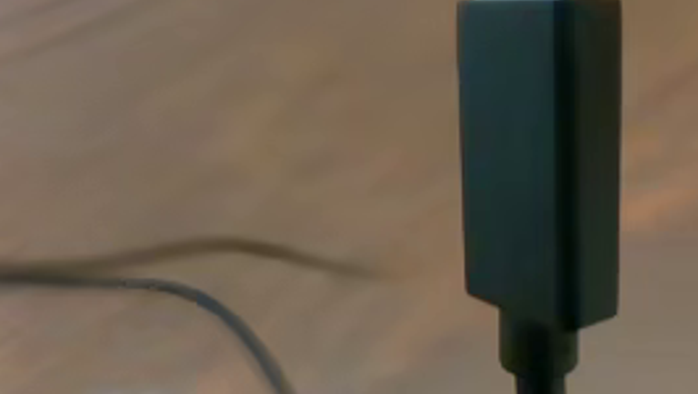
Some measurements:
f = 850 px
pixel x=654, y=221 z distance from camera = 35 centimeters
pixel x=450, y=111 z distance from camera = 37 centimeters
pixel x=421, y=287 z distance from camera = 36 centimeters
